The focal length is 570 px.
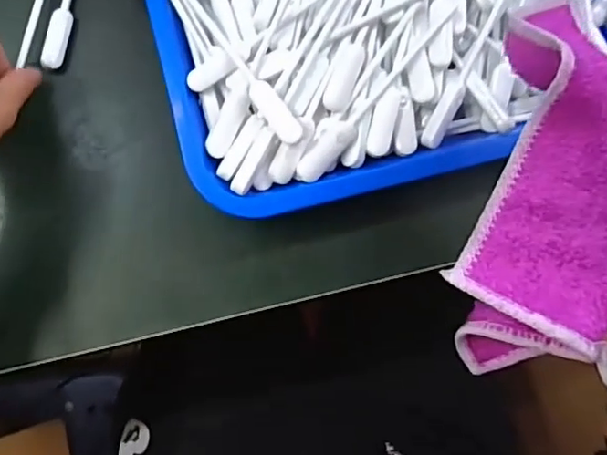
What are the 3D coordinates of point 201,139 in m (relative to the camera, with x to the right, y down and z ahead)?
(-0.066, -0.058, 0.355)

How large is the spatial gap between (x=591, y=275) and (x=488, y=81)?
0.536 feet

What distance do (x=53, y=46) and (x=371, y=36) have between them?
218 millimetres

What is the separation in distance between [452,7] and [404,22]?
3.0 cm

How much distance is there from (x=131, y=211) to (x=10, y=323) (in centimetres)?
11.8

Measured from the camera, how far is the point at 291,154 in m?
0.35

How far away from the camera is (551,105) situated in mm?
258

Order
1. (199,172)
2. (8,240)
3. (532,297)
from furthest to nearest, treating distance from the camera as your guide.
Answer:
(8,240) → (199,172) → (532,297)

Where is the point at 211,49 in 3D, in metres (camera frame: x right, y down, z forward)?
(-0.061, -0.117, 0.357)

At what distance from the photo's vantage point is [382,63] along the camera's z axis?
0.37 meters

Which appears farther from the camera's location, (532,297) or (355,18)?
(355,18)

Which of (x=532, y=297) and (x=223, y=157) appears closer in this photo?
(x=532, y=297)

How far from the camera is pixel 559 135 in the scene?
26.5 centimetres

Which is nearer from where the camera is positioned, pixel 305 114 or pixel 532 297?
pixel 532 297

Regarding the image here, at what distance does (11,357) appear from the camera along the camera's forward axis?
1.289 ft

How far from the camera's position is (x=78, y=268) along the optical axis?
379 mm

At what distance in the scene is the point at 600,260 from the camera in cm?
26.3

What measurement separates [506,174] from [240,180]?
0.15 metres

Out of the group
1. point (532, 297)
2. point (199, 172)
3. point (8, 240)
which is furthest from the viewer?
point (8, 240)

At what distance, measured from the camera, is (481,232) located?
0.28 metres

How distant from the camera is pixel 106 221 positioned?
382 millimetres

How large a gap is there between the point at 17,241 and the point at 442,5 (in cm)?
33.1

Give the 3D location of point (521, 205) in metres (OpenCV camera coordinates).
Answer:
(0.098, -0.012, 0.276)
